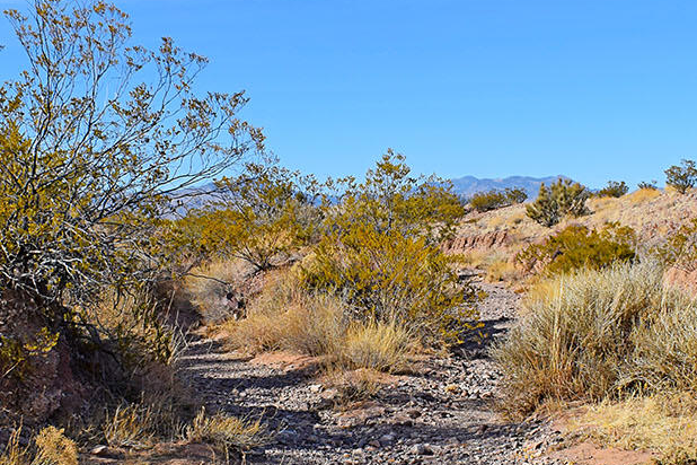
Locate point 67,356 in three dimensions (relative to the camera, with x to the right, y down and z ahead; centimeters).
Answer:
(-259, 114, 837)

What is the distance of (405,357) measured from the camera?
11350 millimetres

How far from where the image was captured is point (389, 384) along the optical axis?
34.7 feet

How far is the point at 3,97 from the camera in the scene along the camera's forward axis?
810 cm

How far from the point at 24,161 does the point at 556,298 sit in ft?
18.4

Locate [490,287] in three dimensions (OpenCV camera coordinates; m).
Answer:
(3.07, 1.21, 20.02)

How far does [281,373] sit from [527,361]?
3.44m

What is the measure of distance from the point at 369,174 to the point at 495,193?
29914mm

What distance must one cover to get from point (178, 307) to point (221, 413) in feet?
22.7

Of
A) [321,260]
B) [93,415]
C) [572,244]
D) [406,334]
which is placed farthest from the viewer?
[572,244]

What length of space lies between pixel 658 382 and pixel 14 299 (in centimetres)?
595

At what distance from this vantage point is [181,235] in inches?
341

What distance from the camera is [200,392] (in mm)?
10336

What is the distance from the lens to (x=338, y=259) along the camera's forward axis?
13.8 m

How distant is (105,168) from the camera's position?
8.36m

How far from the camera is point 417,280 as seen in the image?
1262cm

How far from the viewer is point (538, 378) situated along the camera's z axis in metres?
9.29

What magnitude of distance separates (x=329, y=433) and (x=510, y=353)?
2.20 meters

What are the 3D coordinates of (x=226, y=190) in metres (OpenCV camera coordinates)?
(-1.20, -0.41, 8.99)

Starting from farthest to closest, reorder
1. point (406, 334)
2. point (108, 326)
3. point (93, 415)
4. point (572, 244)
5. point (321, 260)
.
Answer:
point (572, 244) → point (321, 260) → point (406, 334) → point (108, 326) → point (93, 415)

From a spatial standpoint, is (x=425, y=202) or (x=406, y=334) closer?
(x=406, y=334)

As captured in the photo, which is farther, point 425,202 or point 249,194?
point 425,202

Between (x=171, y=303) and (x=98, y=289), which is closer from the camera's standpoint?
(x=98, y=289)
